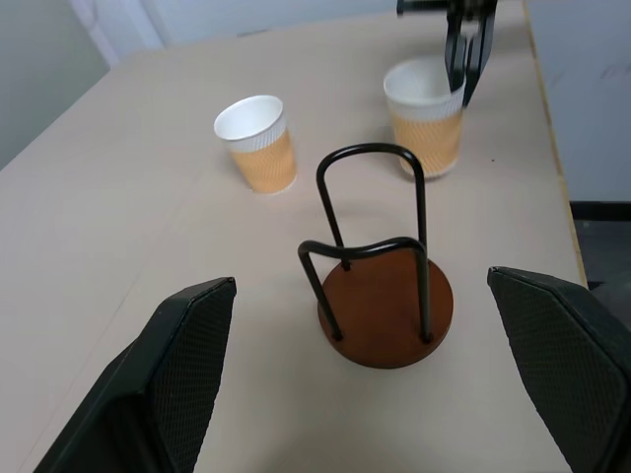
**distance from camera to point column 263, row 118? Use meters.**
0.383 m

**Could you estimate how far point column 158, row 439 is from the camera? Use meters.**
0.063 m

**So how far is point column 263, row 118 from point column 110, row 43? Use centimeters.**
69.8 cm

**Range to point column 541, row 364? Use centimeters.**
8.1 cm

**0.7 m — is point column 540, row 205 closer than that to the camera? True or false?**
true

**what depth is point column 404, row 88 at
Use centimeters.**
35.0 cm

